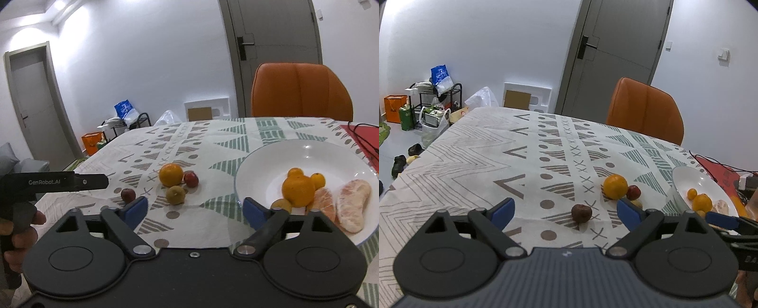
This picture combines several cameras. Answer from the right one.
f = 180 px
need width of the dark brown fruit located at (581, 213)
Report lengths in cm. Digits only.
2.7

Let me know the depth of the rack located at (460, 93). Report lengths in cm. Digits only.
148.9

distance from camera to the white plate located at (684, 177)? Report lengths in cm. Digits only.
33.3

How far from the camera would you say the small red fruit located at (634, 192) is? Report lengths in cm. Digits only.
26.5

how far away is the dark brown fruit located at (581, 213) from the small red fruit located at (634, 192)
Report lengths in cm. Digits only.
10.6

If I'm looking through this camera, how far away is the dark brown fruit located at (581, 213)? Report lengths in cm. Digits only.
20.9

